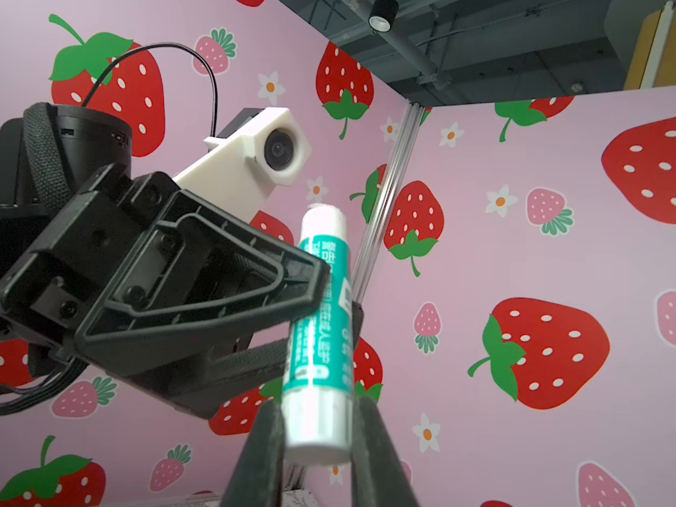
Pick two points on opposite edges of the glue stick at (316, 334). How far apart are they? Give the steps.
Real span ≈ 1.8 cm
Edge pixels: (289, 334), (351, 334)
Span in pixels = 351 − 289 = 62 px
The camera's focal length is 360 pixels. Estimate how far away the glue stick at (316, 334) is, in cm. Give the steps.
Depth = focal length × real span ÷ span in pixels = 360 × 1.8 ÷ 62 = 10.5 cm
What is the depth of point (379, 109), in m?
0.849
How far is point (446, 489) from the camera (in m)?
0.610
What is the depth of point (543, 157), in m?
0.644
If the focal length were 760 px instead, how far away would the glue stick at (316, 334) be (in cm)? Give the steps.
Depth = focal length × real span ÷ span in pixels = 760 × 1.8 ÷ 62 = 22.1 cm
